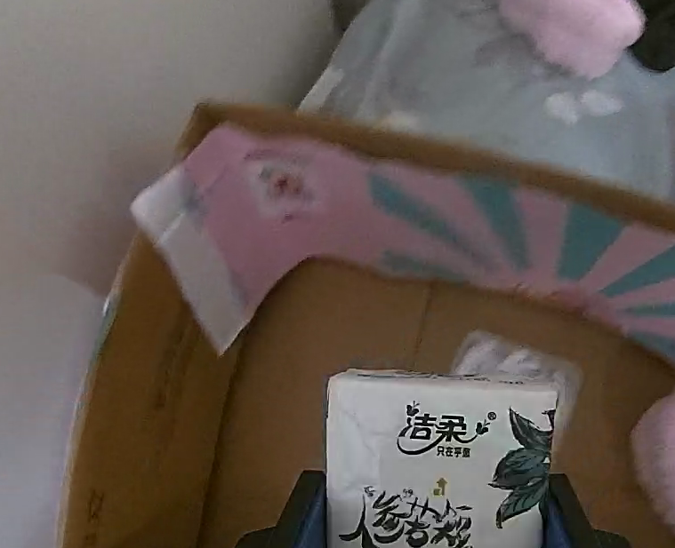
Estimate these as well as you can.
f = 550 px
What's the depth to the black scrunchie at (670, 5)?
around 24.6 cm

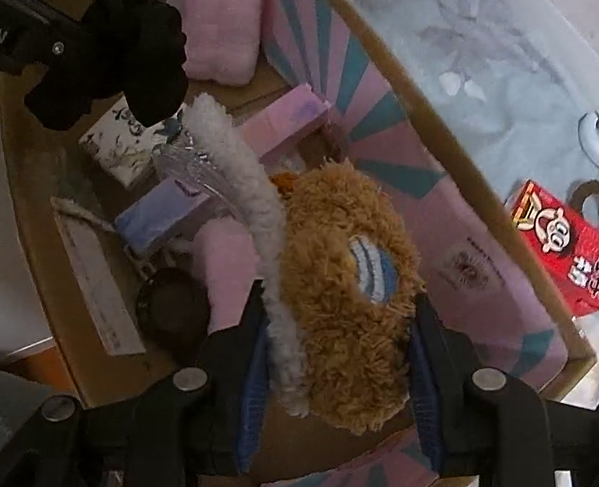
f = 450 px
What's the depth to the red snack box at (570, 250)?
around 25.1 cm

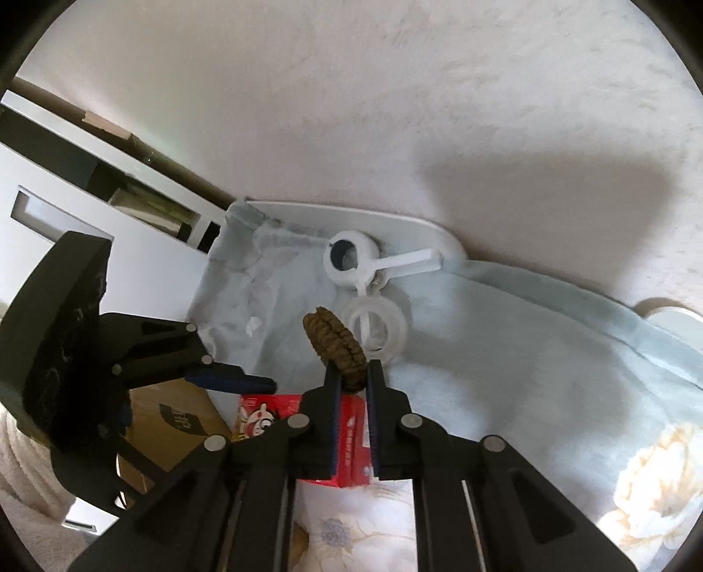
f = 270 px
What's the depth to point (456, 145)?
around 8.0 cm

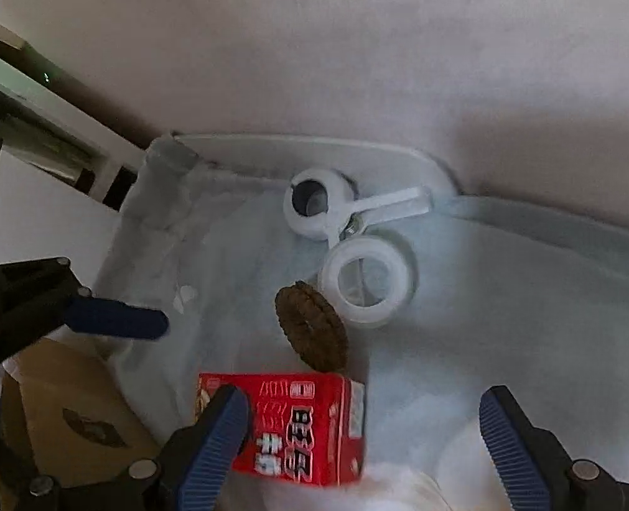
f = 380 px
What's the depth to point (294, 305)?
around 17.9 cm

